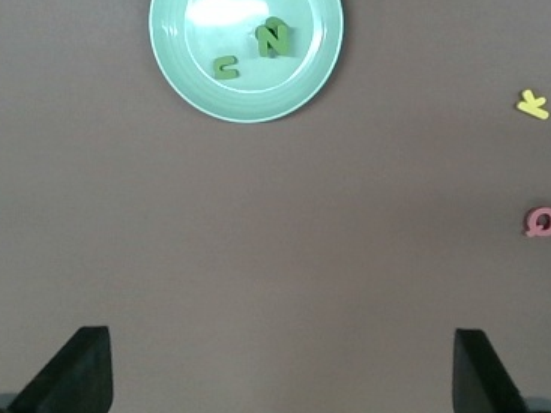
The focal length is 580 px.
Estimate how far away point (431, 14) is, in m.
0.60
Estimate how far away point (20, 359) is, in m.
0.69
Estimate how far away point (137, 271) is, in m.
0.67
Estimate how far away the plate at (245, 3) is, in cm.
59.5
